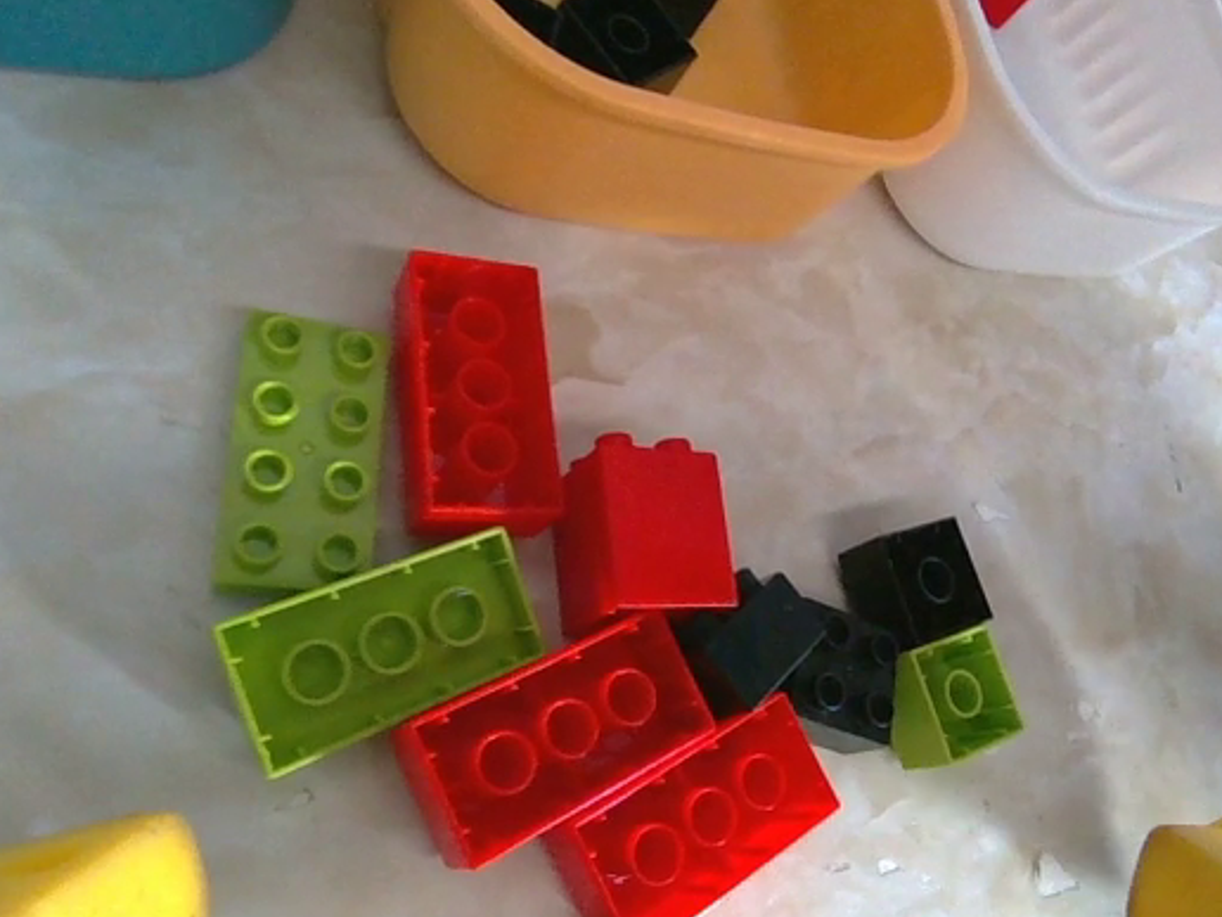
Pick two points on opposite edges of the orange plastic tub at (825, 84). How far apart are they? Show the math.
Actual size ≈ 15.5 cm
Opposite edges: (396, 95), (965, 95)
Size in the image = 965 - 396 = 569 px
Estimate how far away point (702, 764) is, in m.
0.213
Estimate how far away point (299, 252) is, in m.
0.226
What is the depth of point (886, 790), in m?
0.259
